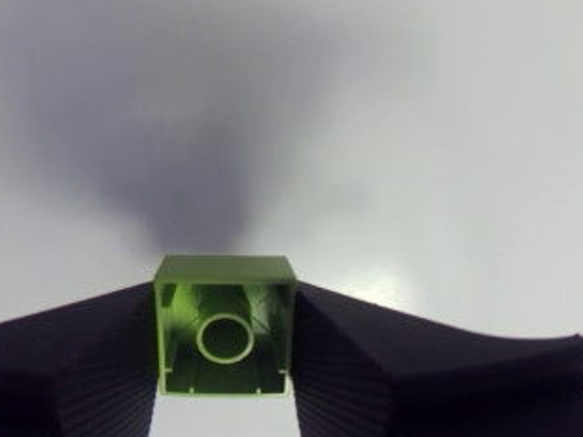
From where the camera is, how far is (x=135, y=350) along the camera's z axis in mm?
74

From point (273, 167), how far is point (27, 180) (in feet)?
0.28

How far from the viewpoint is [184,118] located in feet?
0.43

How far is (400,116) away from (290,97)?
0.124 feet

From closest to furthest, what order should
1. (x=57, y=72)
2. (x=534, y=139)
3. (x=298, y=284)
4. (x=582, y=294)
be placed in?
(x=298, y=284)
(x=57, y=72)
(x=534, y=139)
(x=582, y=294)

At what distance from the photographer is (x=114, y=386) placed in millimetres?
61

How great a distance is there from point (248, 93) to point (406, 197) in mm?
64

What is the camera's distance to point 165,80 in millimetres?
126

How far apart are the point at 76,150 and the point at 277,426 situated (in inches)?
5.12

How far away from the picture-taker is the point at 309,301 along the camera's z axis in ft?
0.27

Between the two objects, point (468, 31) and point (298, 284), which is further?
point (468, 31)

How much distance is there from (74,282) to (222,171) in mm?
66

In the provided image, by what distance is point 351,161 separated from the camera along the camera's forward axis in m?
0.14

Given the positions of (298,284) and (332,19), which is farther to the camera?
(332,19)

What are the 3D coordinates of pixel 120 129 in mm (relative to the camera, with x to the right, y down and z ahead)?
(-54, -28, 128)

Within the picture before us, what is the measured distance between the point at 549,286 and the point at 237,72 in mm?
157

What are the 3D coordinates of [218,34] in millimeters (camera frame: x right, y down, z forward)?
(-22, -58, 126)

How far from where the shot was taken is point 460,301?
159mm

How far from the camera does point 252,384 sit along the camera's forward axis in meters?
0.10

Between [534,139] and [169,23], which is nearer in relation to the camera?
[169,23]

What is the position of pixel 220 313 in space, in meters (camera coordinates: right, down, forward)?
(-0.016, 0.022, 0.098)

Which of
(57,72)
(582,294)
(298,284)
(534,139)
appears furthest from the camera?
(582,294)

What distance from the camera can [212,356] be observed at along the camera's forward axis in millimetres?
97
